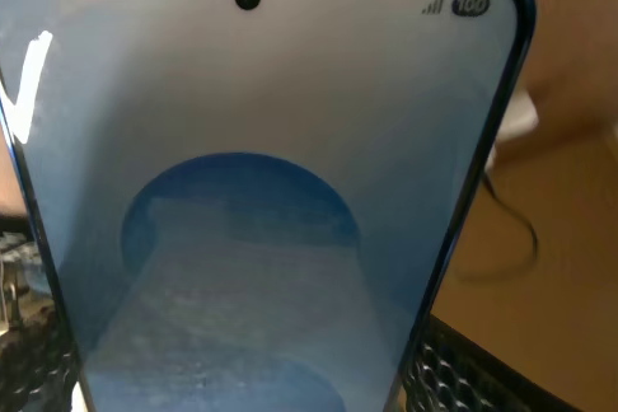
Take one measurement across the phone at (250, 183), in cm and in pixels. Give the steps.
Physical size ≈ 7.6 cm
Opposite edges: (21, 182), (475, 185)
Size in pixels = √((475 - 21)² + (185 - 182)²) = 454 px
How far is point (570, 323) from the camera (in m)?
0.686
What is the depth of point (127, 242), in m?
0.076
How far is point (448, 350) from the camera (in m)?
0.077
